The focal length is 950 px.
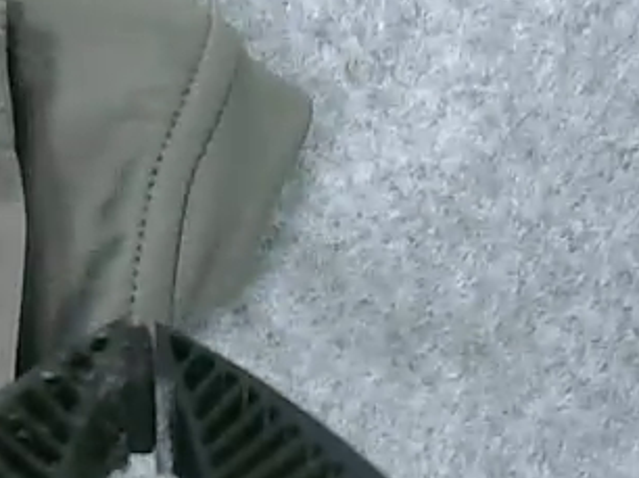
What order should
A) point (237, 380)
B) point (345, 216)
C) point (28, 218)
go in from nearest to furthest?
point (237, 380), point (28, 218), point (345, 216)

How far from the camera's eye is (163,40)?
7.03 inches

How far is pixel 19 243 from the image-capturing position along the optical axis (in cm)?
16.6

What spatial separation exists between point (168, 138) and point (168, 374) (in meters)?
0.065

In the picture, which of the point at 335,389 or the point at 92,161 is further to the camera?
the point at 335,389

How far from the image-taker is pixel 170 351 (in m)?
0.126

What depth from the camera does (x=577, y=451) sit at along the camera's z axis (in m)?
0.226

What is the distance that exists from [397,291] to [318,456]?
0.336ft

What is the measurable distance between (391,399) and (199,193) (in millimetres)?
65

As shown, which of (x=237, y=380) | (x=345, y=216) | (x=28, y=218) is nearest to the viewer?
(x=237, y=380)

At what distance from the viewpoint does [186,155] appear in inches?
6.91

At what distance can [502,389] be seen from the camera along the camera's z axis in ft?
0.715

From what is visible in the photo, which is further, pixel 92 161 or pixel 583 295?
pixel 583 295

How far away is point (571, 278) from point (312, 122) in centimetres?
7.0

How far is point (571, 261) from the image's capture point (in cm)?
21.9

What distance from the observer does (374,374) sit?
0.206 m

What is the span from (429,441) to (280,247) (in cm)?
5.5

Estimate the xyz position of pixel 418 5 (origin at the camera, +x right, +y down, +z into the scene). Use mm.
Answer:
(20, -48, 200)

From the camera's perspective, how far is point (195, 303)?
18.7cm

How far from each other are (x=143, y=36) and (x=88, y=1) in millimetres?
12

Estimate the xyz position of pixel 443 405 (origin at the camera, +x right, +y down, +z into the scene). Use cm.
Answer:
(2.7, 3.7, 21.3)

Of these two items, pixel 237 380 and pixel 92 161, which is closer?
pixel 237 380

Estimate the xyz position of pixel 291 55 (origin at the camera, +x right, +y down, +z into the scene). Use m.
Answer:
(-0.006, -0.037, 0.192)
